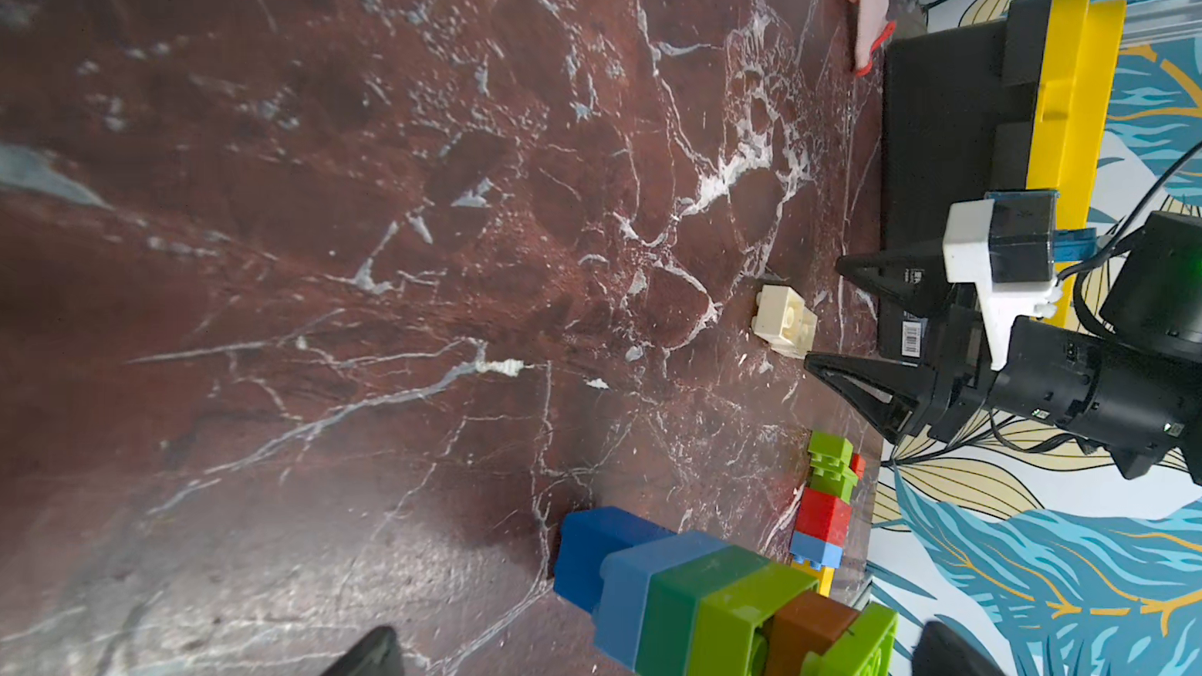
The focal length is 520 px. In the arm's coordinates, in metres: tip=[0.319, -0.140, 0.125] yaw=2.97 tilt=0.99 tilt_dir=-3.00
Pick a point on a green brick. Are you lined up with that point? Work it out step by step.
Green brick: pixel (682, 586)
Where the gripper would land if it went straight down: (361, 488)
Offset right in the picture ~ 0.062 m
Offset up in the picture ~ -0.037 m
Picture right, in the arm's axes = (cos(yaw), sin(yaw)) = (cos(2.97), sin(2.97)) = (-0.985, 0.171)
Picture up, in the arm's axes = (-sin(yaw), cos(yaw)) = (-0.171, -0.985)
Move = offset right * picture right + offset up * picture up = 0.062 * (-0.985, 0.171) + (-0.037) * (-0.171, -0.985) = (-0.055, 0.047) m
New position = tip + move = (0.319, -0.140) + (-0.055, 0.047) = (0.264, -0.093) m
Distance to move = sqrt((-0.055)**2 + 0.047**2) = 0.072 m
Lined up (within 0.02 m)? 0.072 >= 0.02, so no
